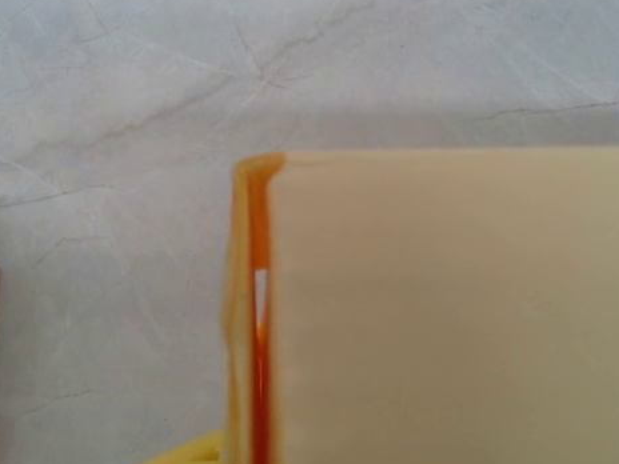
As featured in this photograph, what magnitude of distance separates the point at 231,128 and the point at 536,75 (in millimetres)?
101

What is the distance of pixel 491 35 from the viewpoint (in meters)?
0.184

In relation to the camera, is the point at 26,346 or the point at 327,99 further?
the point at 327,99

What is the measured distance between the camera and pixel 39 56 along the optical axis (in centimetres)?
16.1

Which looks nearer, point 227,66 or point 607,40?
point 227,66

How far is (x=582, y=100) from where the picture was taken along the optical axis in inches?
6.92

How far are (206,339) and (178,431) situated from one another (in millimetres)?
23

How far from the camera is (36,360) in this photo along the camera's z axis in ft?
0.403

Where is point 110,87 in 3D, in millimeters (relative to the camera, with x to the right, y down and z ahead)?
(-62, -45, 159)

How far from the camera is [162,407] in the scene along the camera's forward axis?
0.122 m

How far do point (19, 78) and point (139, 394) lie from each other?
0.106 metres

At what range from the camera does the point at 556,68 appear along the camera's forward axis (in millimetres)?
180

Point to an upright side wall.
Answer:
(244, 379)

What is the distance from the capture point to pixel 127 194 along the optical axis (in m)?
0.145

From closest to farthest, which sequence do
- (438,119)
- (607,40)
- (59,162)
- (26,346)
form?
(26,346)
(59,162)
(438,119)
(607,40)

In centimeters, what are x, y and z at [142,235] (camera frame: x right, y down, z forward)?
(-4.6, 0.1, 14.0)

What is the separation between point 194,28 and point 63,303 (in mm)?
98

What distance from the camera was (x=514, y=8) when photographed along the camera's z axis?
0.190m

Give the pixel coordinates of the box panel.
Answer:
[484,366]
